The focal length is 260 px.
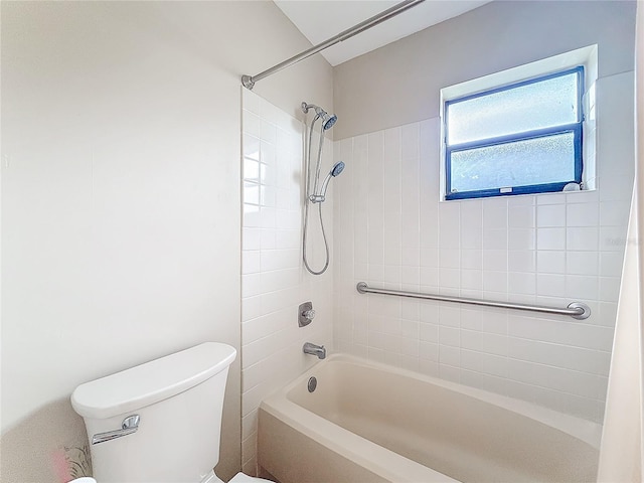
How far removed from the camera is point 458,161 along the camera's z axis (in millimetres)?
1609

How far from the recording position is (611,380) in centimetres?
63

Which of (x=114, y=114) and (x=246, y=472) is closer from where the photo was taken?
(x=114, y=114)

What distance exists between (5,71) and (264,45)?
1051mm

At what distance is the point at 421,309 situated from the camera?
63.5 inches

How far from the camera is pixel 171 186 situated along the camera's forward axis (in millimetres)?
957

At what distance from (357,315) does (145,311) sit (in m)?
1.30

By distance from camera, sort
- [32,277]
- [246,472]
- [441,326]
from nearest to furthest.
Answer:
[32,277] → [246,472] → [441,326]

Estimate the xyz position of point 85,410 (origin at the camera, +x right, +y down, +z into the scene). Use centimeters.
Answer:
(-57, 40, 63)

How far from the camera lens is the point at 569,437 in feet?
3.74

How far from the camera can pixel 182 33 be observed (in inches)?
39.3

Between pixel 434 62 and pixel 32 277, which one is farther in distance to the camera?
pixel 434 62

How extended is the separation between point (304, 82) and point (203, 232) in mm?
1186

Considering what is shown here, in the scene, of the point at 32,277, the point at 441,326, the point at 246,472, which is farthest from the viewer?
the point at 441,326

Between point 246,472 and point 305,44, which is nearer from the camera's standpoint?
point 246,472

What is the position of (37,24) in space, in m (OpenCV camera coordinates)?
(-0.73, -0.56, 0.68)

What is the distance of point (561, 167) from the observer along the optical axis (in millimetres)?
1350

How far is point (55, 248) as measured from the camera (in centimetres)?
70

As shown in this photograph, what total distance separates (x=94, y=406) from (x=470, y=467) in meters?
1.67

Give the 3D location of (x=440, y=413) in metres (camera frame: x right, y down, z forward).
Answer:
(0.66, 0.96, 1.47)

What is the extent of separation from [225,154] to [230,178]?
0.10 metres

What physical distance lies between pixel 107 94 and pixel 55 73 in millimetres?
112

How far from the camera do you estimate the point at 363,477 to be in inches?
37.6
